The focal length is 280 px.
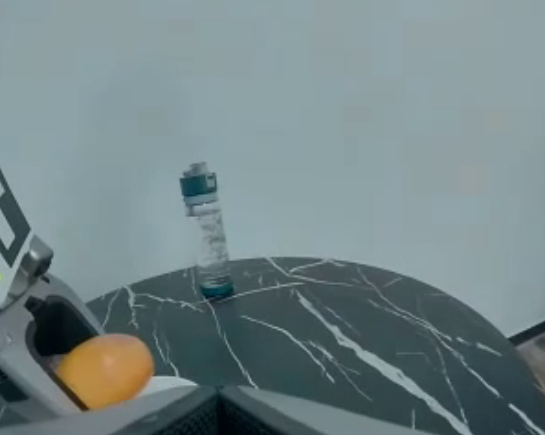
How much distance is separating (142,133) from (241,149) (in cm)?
26.6

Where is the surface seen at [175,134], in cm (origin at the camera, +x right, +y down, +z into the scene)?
(-24.8, -22.1, 68.8)

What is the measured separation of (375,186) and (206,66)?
56.9cm

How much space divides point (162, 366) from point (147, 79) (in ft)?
2.236

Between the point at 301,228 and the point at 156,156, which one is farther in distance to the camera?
the point at 301,228

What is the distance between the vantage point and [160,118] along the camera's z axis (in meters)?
0.674

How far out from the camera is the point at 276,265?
0.655 meters

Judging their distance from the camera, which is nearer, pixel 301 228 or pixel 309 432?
pixel 309 432

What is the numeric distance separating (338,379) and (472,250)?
0.912 metres

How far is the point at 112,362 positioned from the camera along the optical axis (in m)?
0.165

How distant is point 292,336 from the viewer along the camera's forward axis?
37.3 centimetres

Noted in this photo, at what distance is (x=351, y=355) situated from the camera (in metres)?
0.323

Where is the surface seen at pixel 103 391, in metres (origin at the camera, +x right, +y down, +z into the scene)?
(-0.118, 0.124, 0.151)

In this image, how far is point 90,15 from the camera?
58.7 centimetres

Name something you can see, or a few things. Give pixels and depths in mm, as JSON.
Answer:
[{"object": "blue cap", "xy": [199, 184], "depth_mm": 483}]

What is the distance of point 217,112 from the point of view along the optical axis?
27.55 inches

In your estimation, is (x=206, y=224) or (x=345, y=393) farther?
(x=206, y=224)

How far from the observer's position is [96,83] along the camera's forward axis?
2.046ft
